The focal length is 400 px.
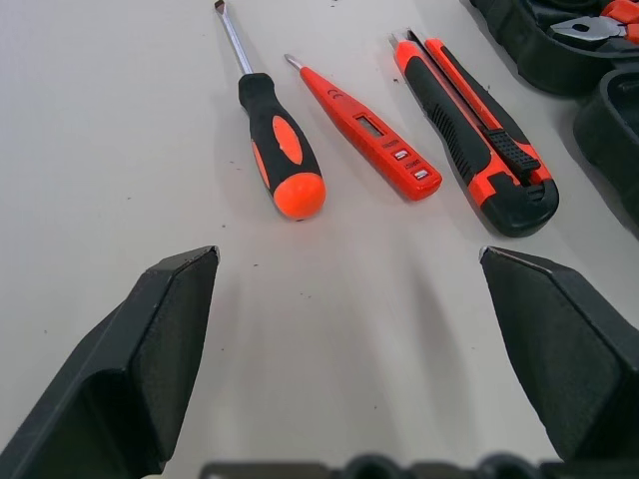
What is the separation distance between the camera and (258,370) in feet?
0.446

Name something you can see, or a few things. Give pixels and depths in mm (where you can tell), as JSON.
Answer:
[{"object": "orange tester screwdriver", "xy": [366, 127], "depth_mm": 190}, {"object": "desk", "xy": [119, 150]}]

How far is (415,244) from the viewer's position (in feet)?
0.545

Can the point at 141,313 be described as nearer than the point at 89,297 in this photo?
Yes

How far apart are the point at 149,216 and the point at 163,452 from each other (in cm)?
11.6

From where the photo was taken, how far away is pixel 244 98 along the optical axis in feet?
0.628

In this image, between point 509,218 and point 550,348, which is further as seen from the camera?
point 509,218

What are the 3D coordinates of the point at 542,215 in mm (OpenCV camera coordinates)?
(94, -11, 164)

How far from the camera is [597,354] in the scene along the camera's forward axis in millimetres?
62

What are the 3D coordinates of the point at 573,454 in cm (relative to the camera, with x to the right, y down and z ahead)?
(4.4, 3.7, 6.6)

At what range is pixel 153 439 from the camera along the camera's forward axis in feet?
0.214

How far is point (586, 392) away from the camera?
0.210 feet

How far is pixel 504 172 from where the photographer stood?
17.2 centimetres

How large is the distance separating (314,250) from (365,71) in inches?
4.80

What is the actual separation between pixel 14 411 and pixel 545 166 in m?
0.239

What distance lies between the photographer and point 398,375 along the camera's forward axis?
0.139 m

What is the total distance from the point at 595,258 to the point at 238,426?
0.159m
